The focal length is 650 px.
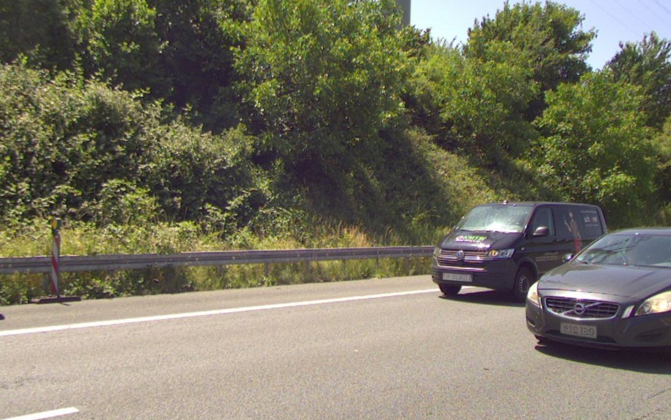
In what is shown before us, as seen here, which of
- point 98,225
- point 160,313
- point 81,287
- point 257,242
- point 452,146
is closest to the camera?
point 160,313

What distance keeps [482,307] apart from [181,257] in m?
6.48

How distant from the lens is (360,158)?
26278mm

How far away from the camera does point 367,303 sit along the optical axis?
11.8 meters

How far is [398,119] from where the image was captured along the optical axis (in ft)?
97.8

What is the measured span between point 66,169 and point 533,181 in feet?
81.2

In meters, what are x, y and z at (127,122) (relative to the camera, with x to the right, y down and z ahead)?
(-5.84, -2.36, 17.87)

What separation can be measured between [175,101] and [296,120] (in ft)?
15.0

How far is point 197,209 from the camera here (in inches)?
704

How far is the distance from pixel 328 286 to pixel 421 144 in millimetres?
18499

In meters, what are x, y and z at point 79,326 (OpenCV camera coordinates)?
(-3.58, 1.56, 8.81)

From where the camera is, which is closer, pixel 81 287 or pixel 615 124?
pixel 81 287

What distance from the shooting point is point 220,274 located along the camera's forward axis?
14.6m

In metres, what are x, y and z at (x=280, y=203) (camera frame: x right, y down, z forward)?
(-1.81, -0.19, 20.79)

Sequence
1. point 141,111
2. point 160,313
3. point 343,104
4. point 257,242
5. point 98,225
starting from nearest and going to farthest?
1. point 160,313
2. point 98,225
3. point 257,242
4. point 141,111
5. point 343,104

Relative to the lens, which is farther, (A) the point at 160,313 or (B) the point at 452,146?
(B) the point at 452,146

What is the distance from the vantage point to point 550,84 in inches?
1692

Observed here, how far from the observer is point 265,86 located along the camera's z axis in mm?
20804

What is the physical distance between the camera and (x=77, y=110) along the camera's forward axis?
17.3 metres

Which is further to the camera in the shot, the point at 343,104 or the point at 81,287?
the point at 343,104

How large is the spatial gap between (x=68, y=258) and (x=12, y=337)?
447cm

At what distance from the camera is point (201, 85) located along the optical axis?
25.5 m

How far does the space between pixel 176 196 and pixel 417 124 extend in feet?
59.4
